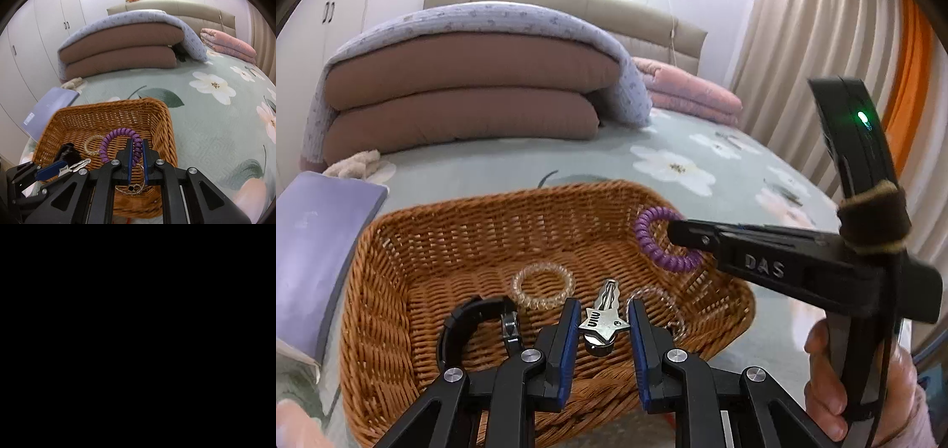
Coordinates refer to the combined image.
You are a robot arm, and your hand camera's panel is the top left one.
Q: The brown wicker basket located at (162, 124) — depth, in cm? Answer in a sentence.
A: The brown wicker basket located at (162, 124) has a depth from the camera of 15.8 cm.
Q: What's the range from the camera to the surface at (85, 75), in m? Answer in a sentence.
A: From the viewpoint of this photo, the surface at (85, 75) is 0.473 m away.
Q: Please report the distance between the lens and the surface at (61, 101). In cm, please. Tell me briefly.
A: The surface at (61, 101) sits 33.0 cm from the camera.
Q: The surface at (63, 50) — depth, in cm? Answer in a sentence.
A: The distance from the camera to the surface at (63, 50) is 37.8 cm.
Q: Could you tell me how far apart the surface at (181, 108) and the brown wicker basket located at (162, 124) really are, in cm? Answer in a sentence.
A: The estimated distance from the brown wicker basket located at (162, 124) to the surface at (181, 108) is 12.4 cm.
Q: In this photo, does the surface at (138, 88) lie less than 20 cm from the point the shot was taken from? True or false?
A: False.
